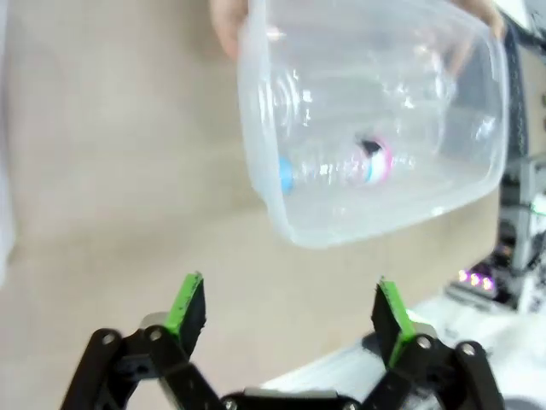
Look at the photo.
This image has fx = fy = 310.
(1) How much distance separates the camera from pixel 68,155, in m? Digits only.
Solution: 0.274
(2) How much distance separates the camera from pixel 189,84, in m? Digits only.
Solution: 0.321
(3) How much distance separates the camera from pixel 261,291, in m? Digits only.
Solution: 0.400
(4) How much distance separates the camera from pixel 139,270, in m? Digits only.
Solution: 0.326
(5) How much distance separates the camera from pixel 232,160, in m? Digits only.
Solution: 0.357
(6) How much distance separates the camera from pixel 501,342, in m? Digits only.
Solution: 0.527
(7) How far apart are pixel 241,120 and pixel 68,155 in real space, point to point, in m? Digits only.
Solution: 0.201
